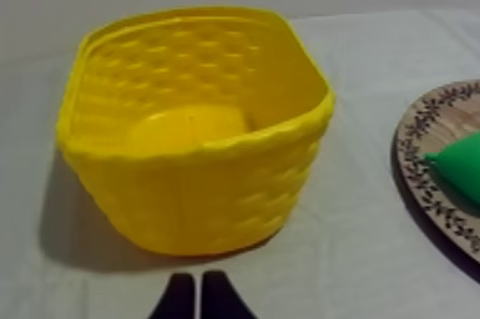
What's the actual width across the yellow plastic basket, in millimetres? 176 mm
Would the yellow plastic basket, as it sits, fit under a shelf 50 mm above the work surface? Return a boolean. false
